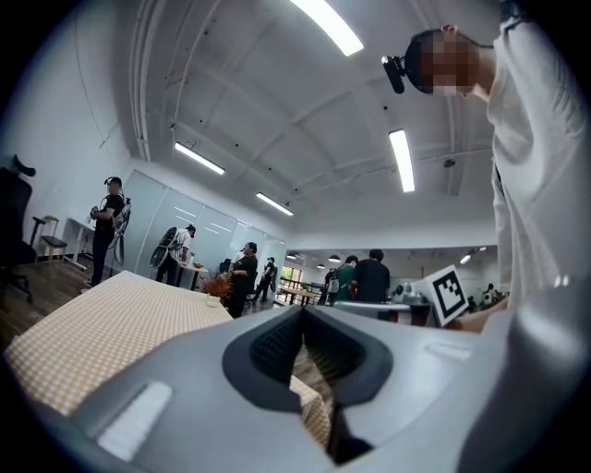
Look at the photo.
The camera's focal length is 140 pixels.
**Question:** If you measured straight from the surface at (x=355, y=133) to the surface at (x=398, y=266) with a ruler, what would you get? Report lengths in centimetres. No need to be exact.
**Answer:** 547

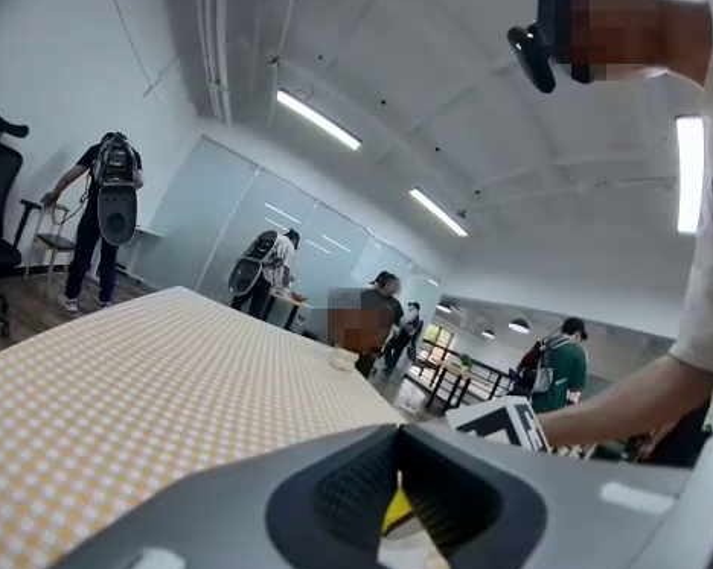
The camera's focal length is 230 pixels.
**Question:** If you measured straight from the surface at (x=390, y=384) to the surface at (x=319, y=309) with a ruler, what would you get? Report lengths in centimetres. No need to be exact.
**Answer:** 180

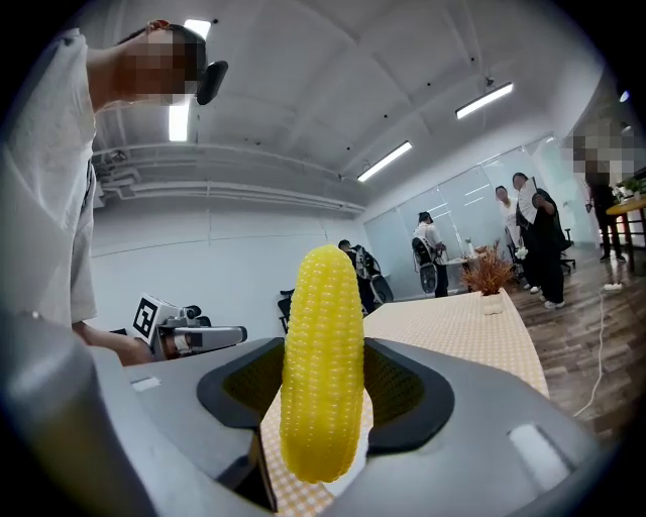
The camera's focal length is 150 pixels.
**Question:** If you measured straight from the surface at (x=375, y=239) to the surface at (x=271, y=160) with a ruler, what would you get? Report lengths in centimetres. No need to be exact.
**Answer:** 326

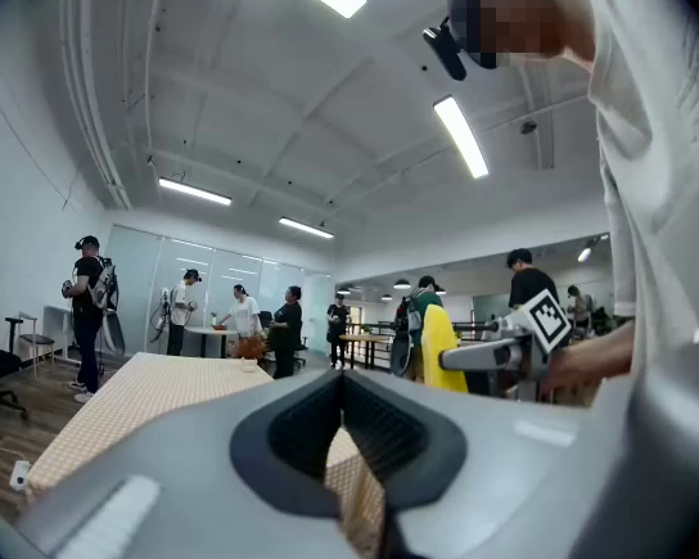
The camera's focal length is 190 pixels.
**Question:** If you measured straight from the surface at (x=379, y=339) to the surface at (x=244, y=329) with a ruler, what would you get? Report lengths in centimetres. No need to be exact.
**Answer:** 243

